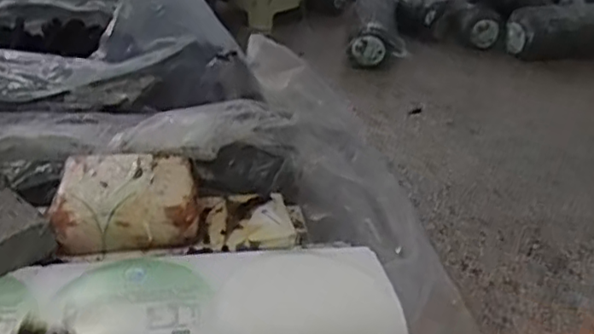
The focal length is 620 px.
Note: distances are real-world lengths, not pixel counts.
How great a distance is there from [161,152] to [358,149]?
0.446 metres

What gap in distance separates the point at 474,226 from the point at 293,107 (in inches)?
36.88

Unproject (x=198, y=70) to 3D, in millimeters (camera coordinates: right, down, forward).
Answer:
(-141, -138, 889)

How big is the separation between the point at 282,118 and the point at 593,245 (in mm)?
1303

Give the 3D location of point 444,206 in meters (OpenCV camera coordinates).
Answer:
(0.447, 0.121, 1.893)

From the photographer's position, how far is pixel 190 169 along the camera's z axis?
28.45 inches

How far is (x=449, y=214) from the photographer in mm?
1900

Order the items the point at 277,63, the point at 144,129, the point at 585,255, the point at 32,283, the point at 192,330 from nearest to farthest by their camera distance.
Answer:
the point at 192,330 < the point at 32,283 < the point at 144,129 < the point at 277,63 < the point at 585,255

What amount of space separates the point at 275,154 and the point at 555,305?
3.565 feet

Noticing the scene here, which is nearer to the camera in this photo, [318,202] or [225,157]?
[225,157]

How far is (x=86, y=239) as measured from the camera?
63.9 cm

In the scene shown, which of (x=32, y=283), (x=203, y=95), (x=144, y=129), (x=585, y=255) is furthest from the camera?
(x=585, y=255)

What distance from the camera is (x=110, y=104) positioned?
90.3 centimetres

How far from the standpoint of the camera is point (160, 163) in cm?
71.0

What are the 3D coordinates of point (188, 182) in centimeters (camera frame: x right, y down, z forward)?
(-12.1, 1.8, 69.3)

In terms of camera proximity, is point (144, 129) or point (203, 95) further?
point (203, 95)

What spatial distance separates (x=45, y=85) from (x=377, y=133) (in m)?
1.741

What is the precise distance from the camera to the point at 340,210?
0.953 m

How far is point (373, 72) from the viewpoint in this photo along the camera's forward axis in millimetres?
2894

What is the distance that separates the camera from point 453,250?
1752 mm

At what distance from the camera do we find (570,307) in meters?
1.560

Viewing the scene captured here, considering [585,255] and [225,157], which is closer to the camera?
[225,157]
